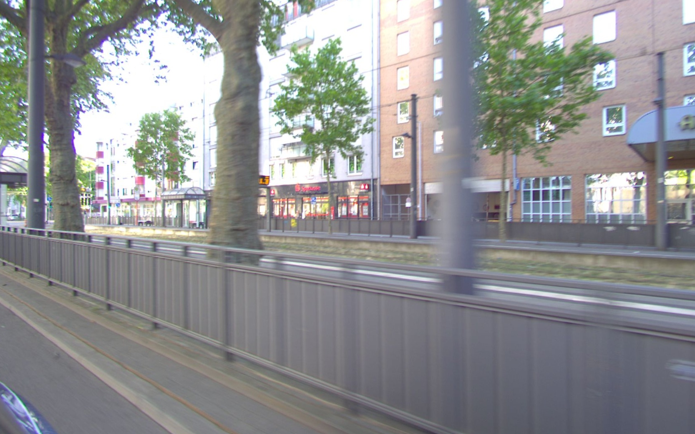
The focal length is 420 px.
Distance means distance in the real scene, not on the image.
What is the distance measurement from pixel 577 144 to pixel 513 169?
4105 mm

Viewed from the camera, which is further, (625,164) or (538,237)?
(625,164)

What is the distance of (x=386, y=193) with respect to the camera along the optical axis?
36289 mm

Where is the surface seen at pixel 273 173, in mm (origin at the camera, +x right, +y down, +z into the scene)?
(-7967, -4593, 44858)

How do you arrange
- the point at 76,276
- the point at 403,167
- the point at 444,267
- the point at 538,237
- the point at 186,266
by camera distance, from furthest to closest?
the point at 403,167
the point at 538,237
the point at 444,267
the point at 186,266
the point at 76,276

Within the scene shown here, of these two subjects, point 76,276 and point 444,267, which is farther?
point 444,267

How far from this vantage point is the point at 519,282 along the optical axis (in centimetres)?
883

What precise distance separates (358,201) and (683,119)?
24790 millimetres

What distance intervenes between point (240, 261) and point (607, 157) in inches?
989

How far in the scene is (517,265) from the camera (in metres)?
11.9

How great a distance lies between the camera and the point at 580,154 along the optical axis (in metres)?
25.2

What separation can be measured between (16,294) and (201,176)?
163 feet

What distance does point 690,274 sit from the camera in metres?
9.91

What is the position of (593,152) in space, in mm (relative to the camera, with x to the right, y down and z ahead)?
(14930, -3805, 24764)

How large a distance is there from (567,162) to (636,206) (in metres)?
4.47

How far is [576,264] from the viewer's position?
11901mm

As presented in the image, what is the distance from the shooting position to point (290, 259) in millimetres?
10358

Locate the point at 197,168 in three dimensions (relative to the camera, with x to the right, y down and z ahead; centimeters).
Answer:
(-2074, -659, 5789)

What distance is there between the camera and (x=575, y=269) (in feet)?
36.1

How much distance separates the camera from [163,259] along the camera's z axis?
11060mm

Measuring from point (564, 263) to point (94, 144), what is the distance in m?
85.5

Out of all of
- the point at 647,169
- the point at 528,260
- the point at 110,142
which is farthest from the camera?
the point at 110,142
